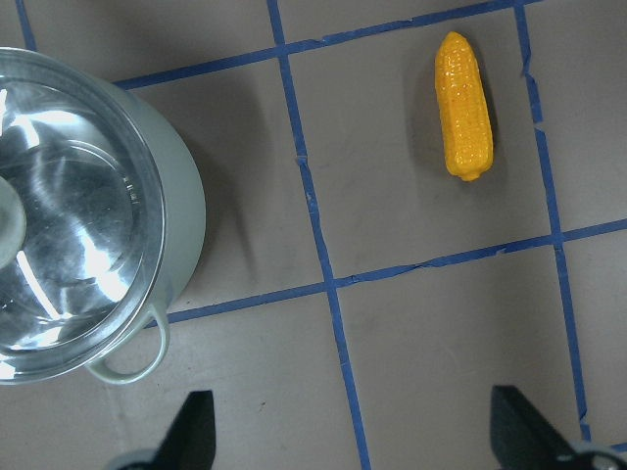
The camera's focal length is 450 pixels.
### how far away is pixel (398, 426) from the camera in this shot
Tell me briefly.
Looks like 47.3 cm.

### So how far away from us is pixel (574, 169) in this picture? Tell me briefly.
Estimated at 45.2 cm.

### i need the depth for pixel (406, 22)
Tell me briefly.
Roughly 44.0 cm from the viewpoint.

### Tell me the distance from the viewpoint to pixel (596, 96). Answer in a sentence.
The depth is 44.6 cm.

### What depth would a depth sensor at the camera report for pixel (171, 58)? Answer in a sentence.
The camera is 44.0 cm from pixel (171, 58).

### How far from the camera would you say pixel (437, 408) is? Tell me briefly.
Close to 47.1 cm.

